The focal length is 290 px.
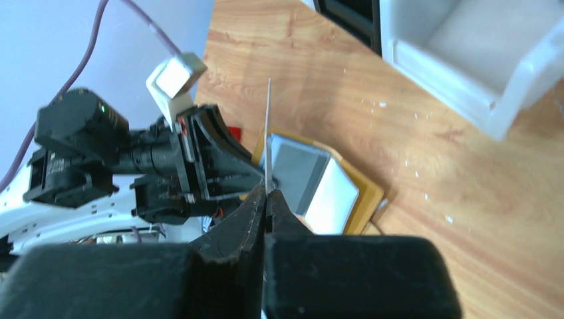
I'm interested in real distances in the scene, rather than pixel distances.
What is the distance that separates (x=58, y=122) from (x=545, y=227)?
1.320 ft

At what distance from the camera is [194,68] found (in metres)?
0.281

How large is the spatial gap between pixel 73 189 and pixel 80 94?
119mm

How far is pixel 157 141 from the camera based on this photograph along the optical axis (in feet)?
1.030

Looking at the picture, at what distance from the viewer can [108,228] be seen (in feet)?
1.528

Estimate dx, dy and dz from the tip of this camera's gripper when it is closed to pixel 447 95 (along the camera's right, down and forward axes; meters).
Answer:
(0.131, -0.064, 0.060)

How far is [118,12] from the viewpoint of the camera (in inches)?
23.66

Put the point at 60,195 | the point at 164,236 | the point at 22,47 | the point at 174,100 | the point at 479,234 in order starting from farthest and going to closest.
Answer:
the point at 164,236, the point at 22,47, the point at 60,195, the point at 174,100, the point at 479,234

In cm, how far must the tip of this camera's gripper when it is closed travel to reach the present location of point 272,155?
16.0

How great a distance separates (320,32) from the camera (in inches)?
14.57

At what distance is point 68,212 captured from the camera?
0.436 m

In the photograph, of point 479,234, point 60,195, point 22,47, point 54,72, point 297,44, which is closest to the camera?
point 479,234

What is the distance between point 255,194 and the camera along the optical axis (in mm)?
127

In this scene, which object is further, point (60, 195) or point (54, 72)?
point (54, 72)

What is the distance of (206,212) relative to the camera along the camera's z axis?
1.753 feet

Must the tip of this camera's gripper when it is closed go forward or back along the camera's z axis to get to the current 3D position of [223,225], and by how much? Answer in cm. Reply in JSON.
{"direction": "back", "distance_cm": 5.8}

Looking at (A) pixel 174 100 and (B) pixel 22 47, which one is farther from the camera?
(B) pixel 22 47

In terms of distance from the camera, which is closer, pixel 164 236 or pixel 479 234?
pixel 479 234

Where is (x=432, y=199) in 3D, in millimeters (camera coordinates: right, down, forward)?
(134, 36, 248)

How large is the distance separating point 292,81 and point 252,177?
165mm

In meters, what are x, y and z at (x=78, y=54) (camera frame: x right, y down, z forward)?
(-0.422, -0.217, 0.593)

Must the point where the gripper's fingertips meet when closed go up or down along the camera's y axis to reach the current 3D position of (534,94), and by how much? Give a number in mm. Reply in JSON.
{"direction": "up", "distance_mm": 54}

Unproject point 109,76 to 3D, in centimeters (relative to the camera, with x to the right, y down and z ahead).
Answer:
(-38.3, -18.5, 63.8)

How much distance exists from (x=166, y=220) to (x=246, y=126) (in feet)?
0.681

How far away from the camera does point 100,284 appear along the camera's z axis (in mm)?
31

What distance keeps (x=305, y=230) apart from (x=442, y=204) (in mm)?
204

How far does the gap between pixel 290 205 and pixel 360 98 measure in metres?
0.144
